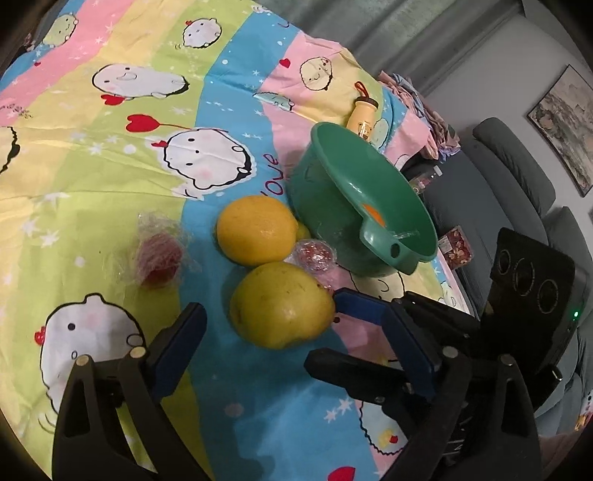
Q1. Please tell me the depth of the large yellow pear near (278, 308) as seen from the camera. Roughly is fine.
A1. About 11 cm.

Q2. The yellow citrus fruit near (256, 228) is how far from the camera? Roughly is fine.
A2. The yellow citrus fruit near (256, 228) sits about 14 cm away.

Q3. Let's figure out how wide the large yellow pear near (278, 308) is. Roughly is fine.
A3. 5 cm wide.

